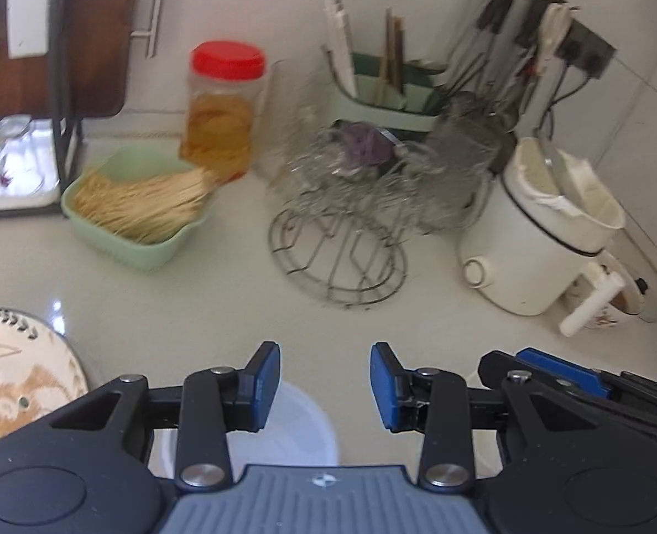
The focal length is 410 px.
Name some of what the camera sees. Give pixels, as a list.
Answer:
- white bowl (297,434)

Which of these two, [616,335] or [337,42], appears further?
[616,335]

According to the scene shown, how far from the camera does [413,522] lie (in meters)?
0.05

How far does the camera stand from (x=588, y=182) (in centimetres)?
42.3

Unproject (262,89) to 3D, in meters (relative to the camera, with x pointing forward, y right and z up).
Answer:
(0.462, -0.079, 0.211)

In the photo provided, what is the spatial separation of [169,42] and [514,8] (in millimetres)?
474

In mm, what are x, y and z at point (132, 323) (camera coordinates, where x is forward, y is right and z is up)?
(344, -176, -52)

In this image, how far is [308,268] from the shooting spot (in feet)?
1.49

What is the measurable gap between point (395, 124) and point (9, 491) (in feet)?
1.74

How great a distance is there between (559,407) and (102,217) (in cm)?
39.2

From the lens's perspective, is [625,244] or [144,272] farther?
[625,244]

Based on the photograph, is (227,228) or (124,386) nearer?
(124,386)

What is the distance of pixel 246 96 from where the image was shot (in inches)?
17.66

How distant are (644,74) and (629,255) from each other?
452mm

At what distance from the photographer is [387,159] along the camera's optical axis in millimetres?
433

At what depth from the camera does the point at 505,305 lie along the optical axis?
0.50 m

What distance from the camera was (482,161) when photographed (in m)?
0.49

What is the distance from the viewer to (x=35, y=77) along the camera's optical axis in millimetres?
342
